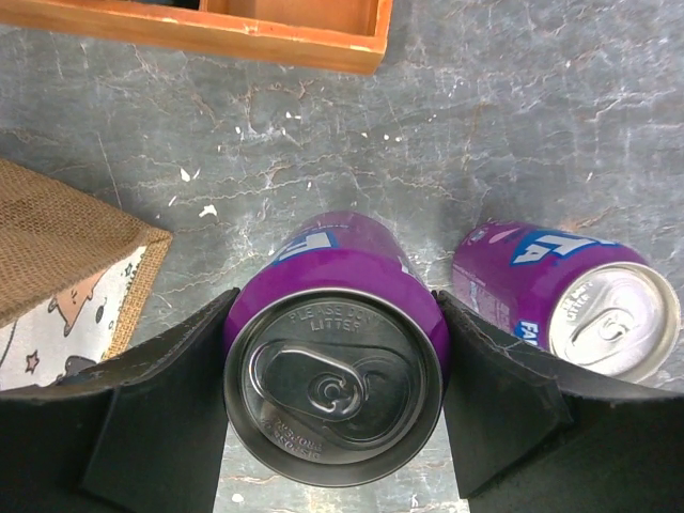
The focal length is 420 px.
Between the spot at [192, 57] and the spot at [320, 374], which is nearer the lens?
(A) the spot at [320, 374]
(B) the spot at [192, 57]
(A)
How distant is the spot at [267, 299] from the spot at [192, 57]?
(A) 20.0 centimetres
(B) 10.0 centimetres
(A)
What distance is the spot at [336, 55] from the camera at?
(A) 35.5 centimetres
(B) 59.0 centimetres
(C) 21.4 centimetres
(C)
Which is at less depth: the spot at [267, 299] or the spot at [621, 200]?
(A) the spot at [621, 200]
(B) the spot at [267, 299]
(B)
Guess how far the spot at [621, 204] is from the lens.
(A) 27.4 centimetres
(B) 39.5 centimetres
(A)
